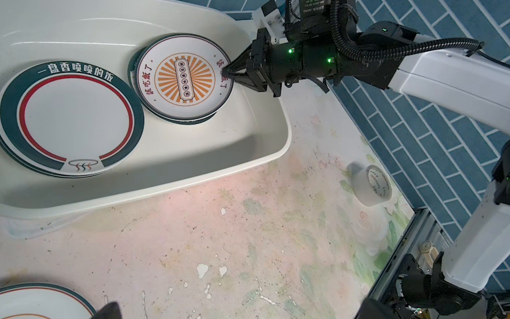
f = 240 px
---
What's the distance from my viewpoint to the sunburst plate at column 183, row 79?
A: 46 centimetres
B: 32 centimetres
A
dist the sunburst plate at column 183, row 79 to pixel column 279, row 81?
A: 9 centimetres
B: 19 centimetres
B
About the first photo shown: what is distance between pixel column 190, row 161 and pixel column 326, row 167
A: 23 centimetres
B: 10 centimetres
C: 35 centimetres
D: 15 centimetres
C
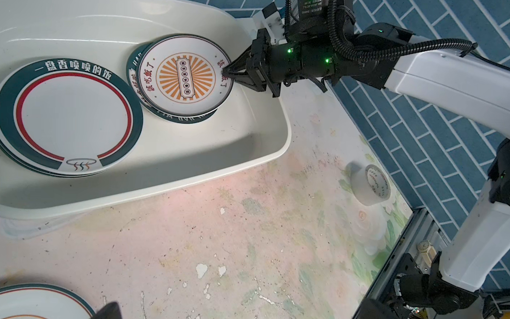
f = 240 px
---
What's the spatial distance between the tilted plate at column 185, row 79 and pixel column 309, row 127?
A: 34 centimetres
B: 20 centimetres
A
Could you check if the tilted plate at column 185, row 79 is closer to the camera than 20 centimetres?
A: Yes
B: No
B
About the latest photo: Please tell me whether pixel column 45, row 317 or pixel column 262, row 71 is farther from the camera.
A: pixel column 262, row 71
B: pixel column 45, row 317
A
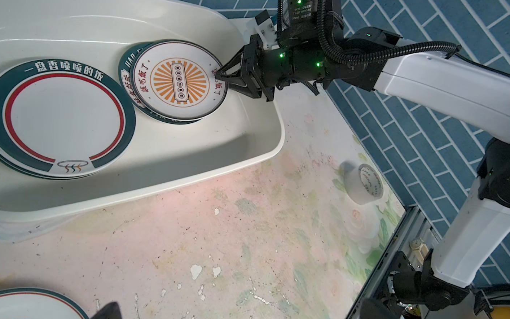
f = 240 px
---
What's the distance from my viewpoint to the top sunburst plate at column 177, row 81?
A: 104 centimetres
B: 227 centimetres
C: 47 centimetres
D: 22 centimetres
C
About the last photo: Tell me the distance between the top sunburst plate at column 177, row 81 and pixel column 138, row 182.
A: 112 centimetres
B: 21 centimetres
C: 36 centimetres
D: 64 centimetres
B
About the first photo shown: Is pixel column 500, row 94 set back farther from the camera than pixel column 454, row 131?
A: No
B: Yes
A
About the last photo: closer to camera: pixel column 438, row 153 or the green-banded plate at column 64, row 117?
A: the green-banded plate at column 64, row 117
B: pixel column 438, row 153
A
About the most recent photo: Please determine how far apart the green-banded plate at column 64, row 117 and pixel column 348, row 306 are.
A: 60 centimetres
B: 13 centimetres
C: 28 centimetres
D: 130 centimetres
A
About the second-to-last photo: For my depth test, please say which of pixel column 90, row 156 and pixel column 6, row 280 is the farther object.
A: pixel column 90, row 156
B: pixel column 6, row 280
A
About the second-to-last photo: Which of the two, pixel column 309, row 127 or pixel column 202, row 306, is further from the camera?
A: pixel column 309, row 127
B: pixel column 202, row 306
A
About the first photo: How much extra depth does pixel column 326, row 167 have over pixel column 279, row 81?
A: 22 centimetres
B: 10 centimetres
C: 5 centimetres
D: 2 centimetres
A
